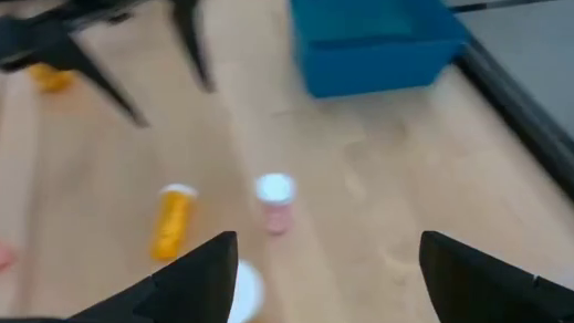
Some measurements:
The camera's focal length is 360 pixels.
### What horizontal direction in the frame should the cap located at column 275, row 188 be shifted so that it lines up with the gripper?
right

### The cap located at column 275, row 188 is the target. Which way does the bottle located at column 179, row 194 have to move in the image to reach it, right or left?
right

